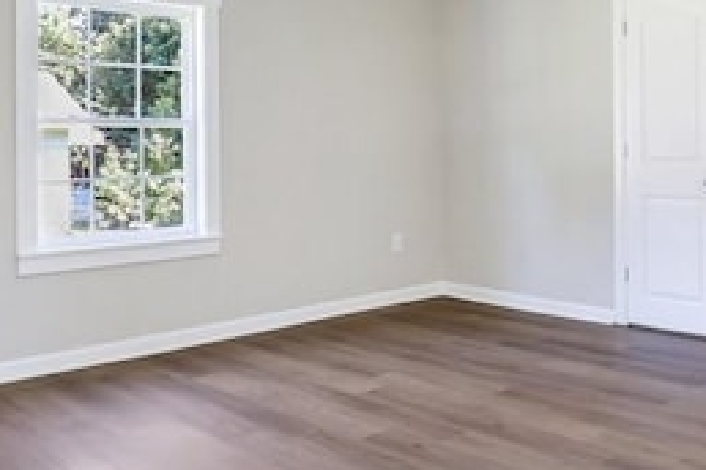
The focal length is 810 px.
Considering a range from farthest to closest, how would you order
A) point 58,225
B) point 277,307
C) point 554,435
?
point 277,307
point 58,225
point 554,435

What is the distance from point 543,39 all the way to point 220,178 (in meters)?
2.35

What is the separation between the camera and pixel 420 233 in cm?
616

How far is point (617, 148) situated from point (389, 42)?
72.9 inches

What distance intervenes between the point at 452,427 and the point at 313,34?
2.96 metres

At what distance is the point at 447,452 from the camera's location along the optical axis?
321 cm

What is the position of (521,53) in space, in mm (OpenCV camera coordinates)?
(1201, -1295, 5547)

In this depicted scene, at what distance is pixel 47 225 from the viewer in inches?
179

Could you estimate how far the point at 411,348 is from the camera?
4.77 metres

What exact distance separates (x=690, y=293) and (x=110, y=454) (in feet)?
10.8

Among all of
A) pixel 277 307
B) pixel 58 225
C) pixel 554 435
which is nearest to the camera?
pixel 554 435

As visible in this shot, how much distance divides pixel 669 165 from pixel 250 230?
263 centimetres

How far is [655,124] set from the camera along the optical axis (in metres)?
4.80

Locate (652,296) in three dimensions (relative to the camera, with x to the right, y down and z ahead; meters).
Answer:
(1.88, 0.38, 4.94)

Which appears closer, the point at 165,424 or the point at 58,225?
the point at 165,424

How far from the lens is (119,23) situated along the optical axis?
467 cm

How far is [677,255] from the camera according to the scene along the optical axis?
479 cm

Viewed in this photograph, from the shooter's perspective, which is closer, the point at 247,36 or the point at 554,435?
the point at 554,435

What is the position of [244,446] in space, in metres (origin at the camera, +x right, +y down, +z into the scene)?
(-0.40, 0.81, 3.37)

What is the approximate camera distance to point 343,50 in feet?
18.3

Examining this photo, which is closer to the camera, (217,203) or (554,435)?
(554,435)

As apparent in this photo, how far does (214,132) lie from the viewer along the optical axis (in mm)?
4979

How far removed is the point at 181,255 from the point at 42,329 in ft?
2.71
